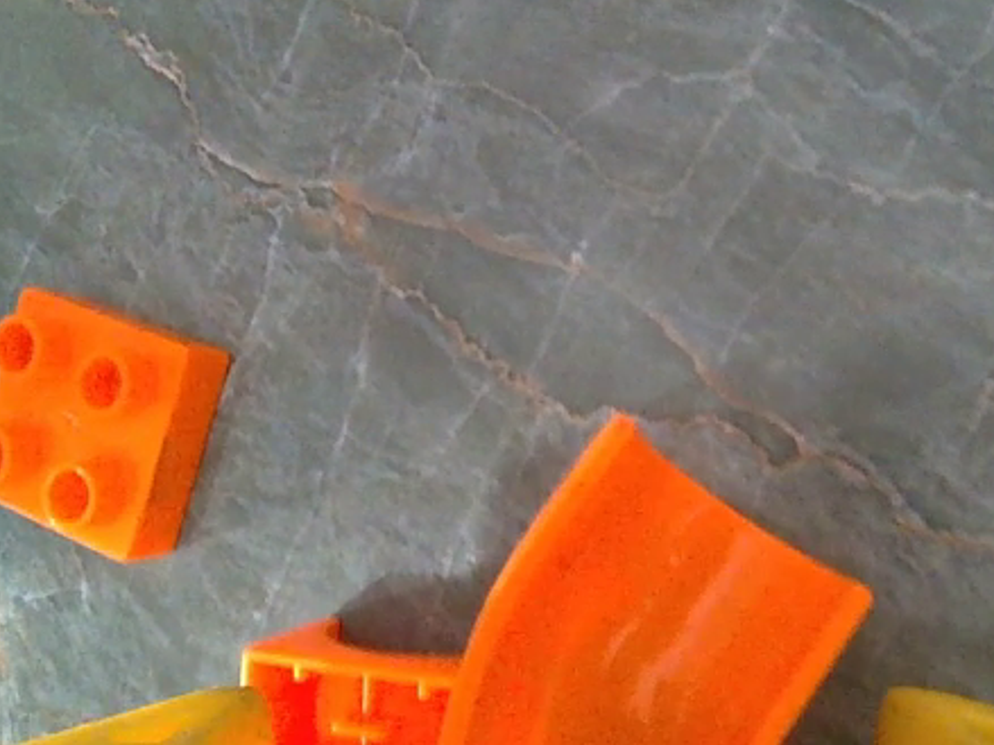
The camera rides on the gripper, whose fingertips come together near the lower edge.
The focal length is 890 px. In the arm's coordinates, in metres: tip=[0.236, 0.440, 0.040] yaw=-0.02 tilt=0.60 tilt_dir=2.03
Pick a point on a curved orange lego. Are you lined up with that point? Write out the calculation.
Curved orange lego: at (630, 700)
Where the gripper would land if lowered vertically: (574, 730)
Gap right in the image ≈ 0.006 m
Gap up in the image ≈ 0.004 m
Image right, in the arm's axes = (cos(yaw), sin(yaw)) = (cos(-0.02), sin(-0.02)) = (1.000, -0.020)
Image up, in the arm's axes = (-sin(yaw), cos(yaw)) = (0.020, 1.000)
Move = gap right × image right + gap up × image up = 0.006 × (1.000, -0.020) + 0.004 × (0.020, 1.000) = (0.006, 0.004) m
Goal = tip + move = (0.236, 0.440) + (0.006, 0.004) = (0.242, 0.444) m
Length of the move = √(0.006² + 0.004²) = 0.007 m
Lined up (within 0.02 m)? 0.007 < 0.02, so yes
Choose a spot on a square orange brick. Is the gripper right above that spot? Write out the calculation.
Square orange brick: at (87, 417)
Where the gripper would land if lowered vertically: (574, 730)
Gap right in the image ≈ -0.074 m
Gap up in the image ≈ 0.035 m
Image right, in the arm's axes = (cos(yaw), sin(yaw)) = (cos(-0.02), sin(-0.02)) = (1.000, -0.020)
Image up, in the arm's axes = (-sin(yaw), cos(yaw)) = (0.020, 1.000)
Move = gap right × image right + gap up × image up = -0.074 × (1.000, -0.020) + 0.035 × (0.020, 1.000) = (-0.073, 0.036) m
Goal = tip + move = (0.236, 0.440) + (-0.073, 0.036) = (0.163, 0.476) m
Length of the move = √((-0.073)² + 0.036²) = 0.081 m
Lined up (within 0.02 m)? 0.081 ≥ 0.02, so no
